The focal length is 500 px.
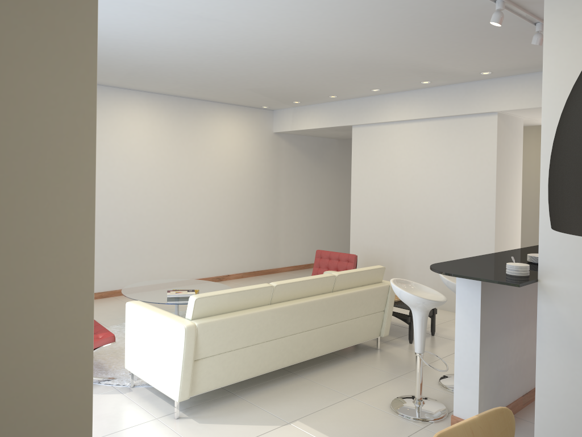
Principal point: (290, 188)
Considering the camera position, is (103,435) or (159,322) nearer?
(103,435)

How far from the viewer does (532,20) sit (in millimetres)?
4252

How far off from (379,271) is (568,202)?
4.56 m

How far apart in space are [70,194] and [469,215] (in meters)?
6.21

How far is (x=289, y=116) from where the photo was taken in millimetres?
9482

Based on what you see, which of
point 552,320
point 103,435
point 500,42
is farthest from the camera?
point 500,42

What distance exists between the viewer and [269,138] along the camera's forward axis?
975cm

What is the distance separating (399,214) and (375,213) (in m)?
0.47

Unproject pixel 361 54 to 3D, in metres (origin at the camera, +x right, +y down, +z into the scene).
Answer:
(0.77, -1.46, 5.51)

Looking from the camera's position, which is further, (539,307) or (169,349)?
(169,349)

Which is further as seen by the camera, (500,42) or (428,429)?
(500,42)

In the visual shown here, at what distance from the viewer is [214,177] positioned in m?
8.90

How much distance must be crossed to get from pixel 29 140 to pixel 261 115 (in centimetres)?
822

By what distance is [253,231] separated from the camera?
31.3ft

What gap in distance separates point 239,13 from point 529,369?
150 inches

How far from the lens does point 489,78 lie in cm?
657

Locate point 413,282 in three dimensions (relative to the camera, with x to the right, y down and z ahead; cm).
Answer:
(102, 78, 420)

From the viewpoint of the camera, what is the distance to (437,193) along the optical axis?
7.27m

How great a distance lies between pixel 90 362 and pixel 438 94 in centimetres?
648

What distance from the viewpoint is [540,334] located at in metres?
3.11

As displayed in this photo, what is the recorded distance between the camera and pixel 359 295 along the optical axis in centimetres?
496

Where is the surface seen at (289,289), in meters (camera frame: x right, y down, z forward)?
(-0.01, 0.88, 4.40)

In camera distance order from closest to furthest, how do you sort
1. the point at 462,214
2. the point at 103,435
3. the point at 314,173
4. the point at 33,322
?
the point at 33,322 → the point at 103,435 → the point at 462,214 → the point at 314,173
